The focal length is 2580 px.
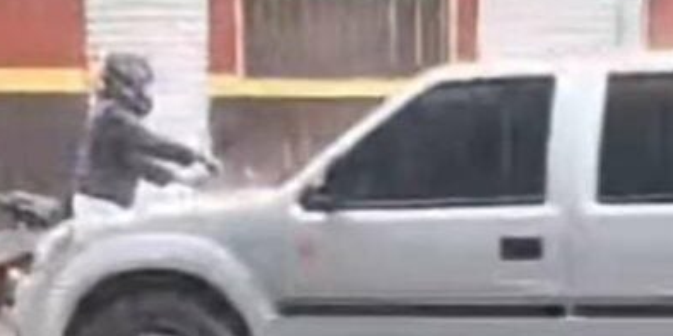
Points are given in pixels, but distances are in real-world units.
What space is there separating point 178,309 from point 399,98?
126 cm

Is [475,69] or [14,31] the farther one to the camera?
[14,31]

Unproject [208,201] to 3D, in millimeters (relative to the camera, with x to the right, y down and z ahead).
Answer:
(-532, 138, 10674)

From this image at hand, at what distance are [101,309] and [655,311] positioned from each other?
7.72 feet

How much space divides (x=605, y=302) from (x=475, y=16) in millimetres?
11508

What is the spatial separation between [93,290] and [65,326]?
211 mm

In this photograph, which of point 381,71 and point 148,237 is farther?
point 381,71

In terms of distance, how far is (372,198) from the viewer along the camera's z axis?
10.3 m

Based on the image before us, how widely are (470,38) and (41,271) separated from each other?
1086 cm

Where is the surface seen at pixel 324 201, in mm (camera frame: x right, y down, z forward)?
(-48, 134, 10343)

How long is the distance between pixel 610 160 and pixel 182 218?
5.85 ft

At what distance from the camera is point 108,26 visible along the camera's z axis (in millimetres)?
20971

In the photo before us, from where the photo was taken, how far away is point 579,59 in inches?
409

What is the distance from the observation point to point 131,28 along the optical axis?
20879 mm

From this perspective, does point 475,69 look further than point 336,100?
No

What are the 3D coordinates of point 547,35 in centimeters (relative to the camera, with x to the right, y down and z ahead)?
(185, -116, 2264)

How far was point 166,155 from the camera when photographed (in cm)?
1227

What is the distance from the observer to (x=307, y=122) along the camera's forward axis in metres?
20.3

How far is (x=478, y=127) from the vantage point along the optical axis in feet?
33.7

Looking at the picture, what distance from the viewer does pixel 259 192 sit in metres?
10.6

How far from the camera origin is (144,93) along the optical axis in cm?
1280
